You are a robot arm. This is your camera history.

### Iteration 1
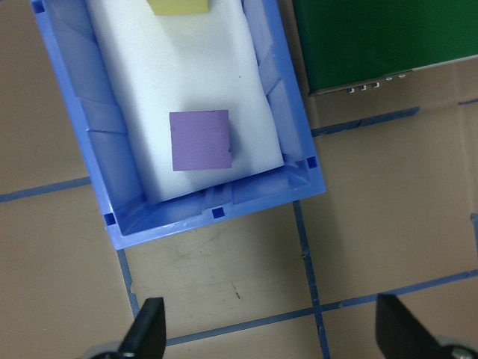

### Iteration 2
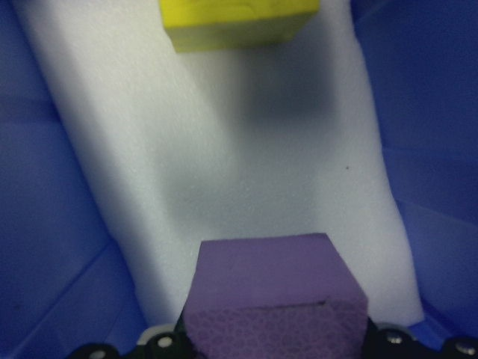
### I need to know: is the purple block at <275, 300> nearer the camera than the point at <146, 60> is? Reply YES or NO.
YES

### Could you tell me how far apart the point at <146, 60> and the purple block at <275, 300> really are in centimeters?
15.0

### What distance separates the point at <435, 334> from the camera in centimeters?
21.7

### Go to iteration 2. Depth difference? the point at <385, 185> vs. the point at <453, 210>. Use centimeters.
5.0

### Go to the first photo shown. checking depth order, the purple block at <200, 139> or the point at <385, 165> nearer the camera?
purple block at <200, 139>

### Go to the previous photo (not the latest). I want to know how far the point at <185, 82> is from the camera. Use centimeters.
40.1

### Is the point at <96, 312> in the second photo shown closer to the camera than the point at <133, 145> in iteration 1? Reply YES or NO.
YES

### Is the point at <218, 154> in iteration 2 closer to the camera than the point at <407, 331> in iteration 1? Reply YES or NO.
NO

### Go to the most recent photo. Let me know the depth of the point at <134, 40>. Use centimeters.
19.1

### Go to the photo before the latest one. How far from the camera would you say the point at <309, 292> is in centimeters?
46.9

